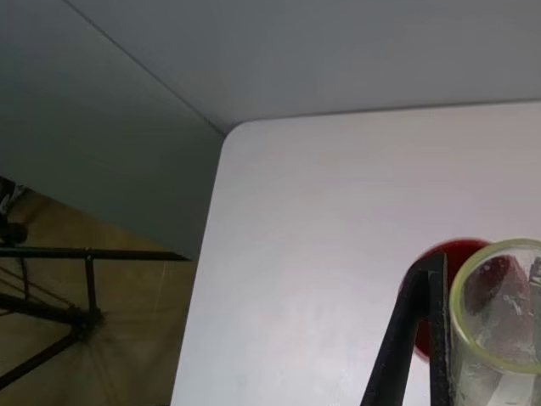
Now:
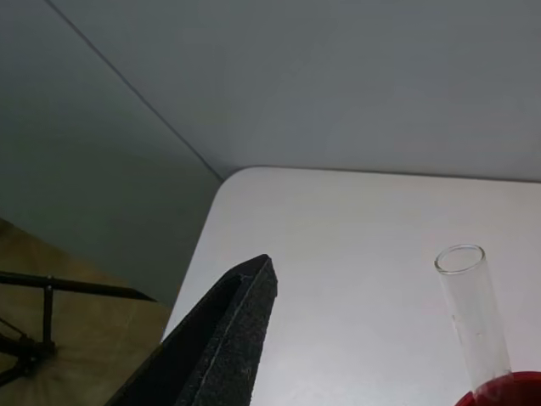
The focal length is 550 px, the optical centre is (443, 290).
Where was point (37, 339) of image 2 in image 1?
[84, 307]
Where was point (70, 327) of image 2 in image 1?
[111, 293]
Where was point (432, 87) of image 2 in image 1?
[372, 38]
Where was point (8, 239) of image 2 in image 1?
[41, 221]
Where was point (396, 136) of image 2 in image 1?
[354, 81]
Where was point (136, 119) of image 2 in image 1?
[147, 93]
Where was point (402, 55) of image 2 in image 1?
[343, 17]
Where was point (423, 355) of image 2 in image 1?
[395, 252]
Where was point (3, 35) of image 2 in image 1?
[38, 38]
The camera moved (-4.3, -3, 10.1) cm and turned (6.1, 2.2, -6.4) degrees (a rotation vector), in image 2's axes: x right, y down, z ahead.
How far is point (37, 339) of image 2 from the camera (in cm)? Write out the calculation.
Same point in image 1: (84, 307)
Lens distortion: small
Corrected for the turn = (84, 307) rotated by (-6.1, -2.2, 6.4) degrees = (48, 324)
Disparity in y = 324 - 339 = -15 px
Pixels from centre = 324 - 290 = 34 px
Depth = (focal length * move down - pixels from centre * move ahead) / disparity = (550 * (-3) - 34 * 10.1) / (-15) = (-1650 - 343.4) / (-15) = -1993.4 / (-15) = 132.9 cm
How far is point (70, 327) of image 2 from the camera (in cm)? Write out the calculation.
Same point in image 1: (111, 293)
Lens distortion: small
Corrected for the turn = (111, 293) rotated by (-6.1, -2.2, 6.4) degrees = (79, 313)
Disparity in y = 313 - 327 = -14 px
Pixels from centre = 313 - 290 = 23 px
Depth = (focal length * move down - pixels from centre * move ahead) / disparity = (550 * (-3) - 23 * 10.1) / (-14) = (-1650 - 232.3) / (-14) = -1882.3 / (-14) = 134.4 cm
